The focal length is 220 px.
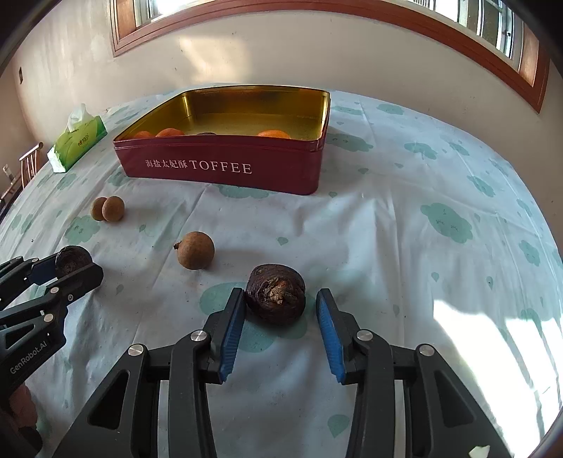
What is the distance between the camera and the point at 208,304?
4.93 inches

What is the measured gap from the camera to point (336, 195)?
18.1cm

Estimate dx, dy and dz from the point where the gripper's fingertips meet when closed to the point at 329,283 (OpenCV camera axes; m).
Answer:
(0.030, -0.009, 0.004)

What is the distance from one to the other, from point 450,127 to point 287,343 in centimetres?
55.6

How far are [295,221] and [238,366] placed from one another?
109 mm

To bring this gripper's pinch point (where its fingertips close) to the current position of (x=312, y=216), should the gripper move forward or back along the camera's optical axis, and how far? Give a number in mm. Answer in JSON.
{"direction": "forward", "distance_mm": 38}

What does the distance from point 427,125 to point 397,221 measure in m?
0.332

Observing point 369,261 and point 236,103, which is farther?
point 236,103

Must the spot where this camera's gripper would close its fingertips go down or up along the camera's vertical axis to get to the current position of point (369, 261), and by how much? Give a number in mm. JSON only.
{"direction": "up", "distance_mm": 21}

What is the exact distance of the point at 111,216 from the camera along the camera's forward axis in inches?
6.14

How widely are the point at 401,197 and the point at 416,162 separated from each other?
0.090 m

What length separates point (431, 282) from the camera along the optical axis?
0.130 metres

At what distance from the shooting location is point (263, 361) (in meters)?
0.106

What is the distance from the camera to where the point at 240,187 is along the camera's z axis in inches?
7.44

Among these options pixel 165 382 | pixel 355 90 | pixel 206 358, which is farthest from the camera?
pixel 355 90

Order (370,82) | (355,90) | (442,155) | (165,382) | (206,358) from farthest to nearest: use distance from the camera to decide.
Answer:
(355,90) → (370,82) → (442,155) → (165,382) → (206,358)

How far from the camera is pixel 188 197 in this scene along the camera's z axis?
182 millimetres

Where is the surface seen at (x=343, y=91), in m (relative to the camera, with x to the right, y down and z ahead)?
(0.172, -0.402, 0.471)

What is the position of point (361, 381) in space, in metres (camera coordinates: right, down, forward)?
(0.028, 0.050, 0.060)

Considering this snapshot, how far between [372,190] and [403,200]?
0.104 ft

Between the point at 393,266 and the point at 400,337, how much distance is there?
0.167 ft

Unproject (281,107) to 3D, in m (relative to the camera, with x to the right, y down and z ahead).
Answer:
(0.002, -0.195, 0.280)

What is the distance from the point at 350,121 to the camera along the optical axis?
0.288 meters

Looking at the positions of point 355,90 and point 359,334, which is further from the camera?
point 355,90

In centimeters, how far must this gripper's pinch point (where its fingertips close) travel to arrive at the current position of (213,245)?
5.6

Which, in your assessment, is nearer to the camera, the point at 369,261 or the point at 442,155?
the point at 369,261

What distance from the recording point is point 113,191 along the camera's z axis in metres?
0.197
